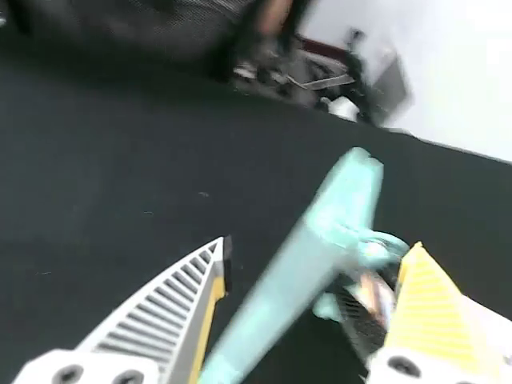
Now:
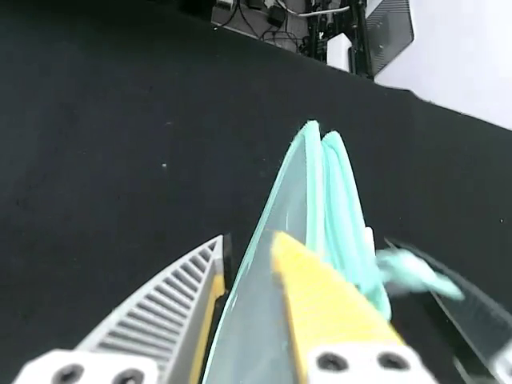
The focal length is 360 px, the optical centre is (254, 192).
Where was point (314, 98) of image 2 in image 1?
[323, 142]
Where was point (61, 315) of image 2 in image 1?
hidden
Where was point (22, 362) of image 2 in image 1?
hidden
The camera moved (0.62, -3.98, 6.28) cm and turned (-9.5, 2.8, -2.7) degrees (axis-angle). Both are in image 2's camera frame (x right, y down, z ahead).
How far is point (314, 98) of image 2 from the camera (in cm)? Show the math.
In image 1: (323, 142)
Lens distortion: small
With the camera's turn undone = (323, 142) rotated by (9.5, -2.8, 2.7) degrees = (311, 83)
Shift in y = 83 − 98 = -15 px
Pixels from centre = 83 − 192 = -109 px
Depth = (focal length × move down − pixels from centre × move ahead) ÷ shift = (360 × (-3.98) − (-109) × 6.28) ÷ (-15) = (-1432.8 − (-684.52)) ÷ (-15) = -748.28 ÷ (-15) = 49.9 cm
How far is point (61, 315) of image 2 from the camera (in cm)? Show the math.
In image 1: hidden, so can't triangulate
Estimated depth ≈ 30.3 cm
